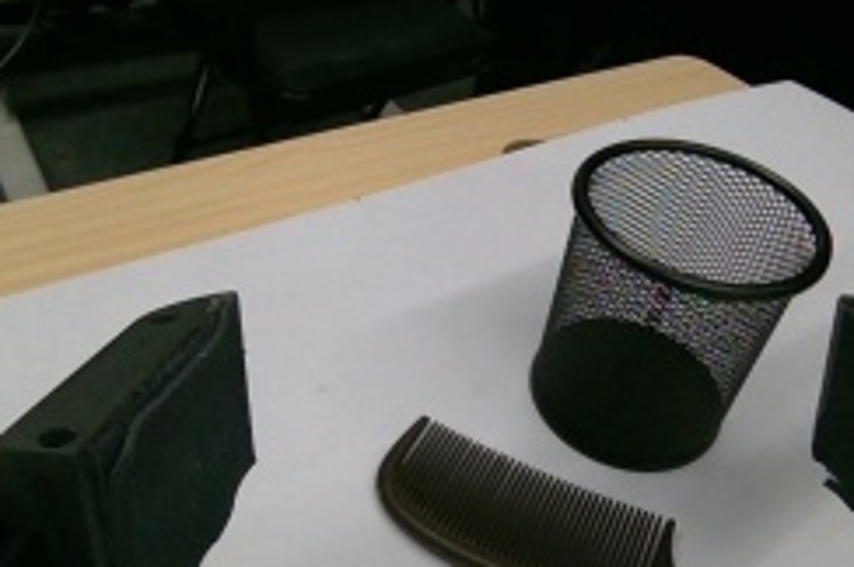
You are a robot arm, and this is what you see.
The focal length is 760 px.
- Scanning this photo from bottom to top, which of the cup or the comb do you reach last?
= the cup
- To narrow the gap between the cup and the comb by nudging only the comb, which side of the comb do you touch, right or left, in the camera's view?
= left
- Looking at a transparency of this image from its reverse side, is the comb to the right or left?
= left
